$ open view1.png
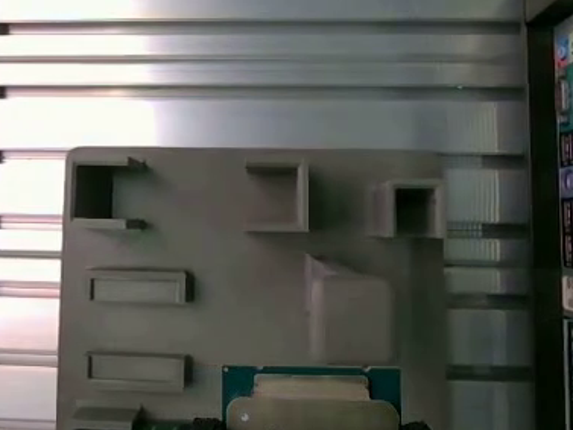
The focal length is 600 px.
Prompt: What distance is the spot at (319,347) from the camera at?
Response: The spot at (319,347) sits about 20.8 cm away.

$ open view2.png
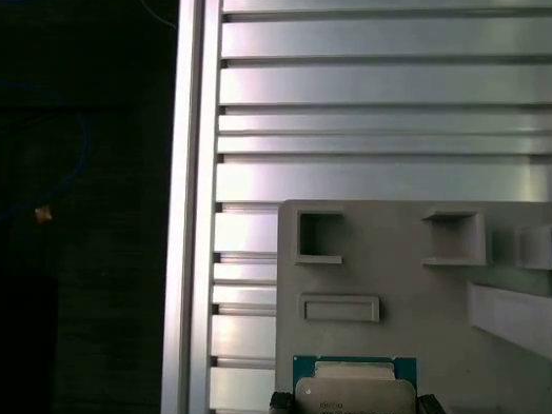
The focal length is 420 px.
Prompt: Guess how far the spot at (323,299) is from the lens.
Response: Around 30.1 cm.

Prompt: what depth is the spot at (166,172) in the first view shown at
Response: It's 34.4 cm away.

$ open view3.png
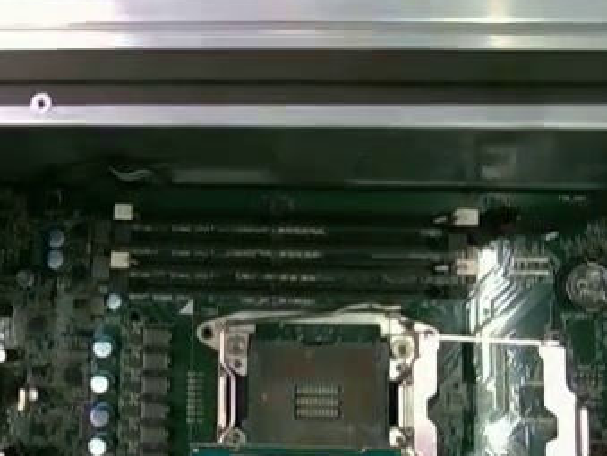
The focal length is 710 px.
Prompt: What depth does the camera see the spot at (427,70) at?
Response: The camera is 16.7 cm from the spot at (427,70).

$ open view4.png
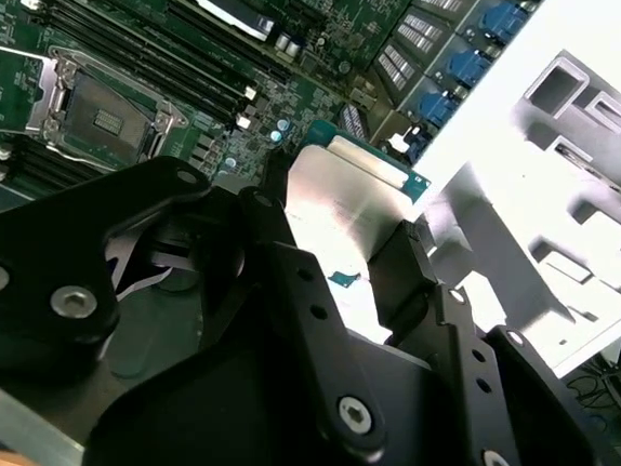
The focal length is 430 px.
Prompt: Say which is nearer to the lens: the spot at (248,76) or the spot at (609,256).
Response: The nearer one is the spot at (248,76).

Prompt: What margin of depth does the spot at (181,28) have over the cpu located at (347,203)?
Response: The spot at (181,28) sits 13.3 cm further back.

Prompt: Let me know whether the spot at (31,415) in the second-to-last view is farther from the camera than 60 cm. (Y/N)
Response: N.

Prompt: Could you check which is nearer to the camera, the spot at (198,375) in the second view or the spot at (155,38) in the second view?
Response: The spot at (198,375) in the second view is in front.

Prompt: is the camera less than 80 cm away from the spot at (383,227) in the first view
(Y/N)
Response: Y.

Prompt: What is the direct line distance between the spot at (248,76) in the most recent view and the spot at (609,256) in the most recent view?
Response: My estimate is 35.4 cm.

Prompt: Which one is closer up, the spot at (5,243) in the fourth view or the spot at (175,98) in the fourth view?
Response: The closer one is the spot at (5,243) in the fourth view.

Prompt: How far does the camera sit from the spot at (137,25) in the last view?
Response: 27.7 cm from the camera.

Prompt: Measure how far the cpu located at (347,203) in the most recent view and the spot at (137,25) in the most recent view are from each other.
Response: Estimated: 22.1 cm.

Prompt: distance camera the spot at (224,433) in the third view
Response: About 29.7 cm.

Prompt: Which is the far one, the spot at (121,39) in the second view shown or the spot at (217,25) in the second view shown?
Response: It would be the spot at (121,39) in the second view shown.

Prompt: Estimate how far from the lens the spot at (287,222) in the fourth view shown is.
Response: It's about 10.9 cm away.

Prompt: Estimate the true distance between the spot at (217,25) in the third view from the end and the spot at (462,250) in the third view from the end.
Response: About 26.3 cm.

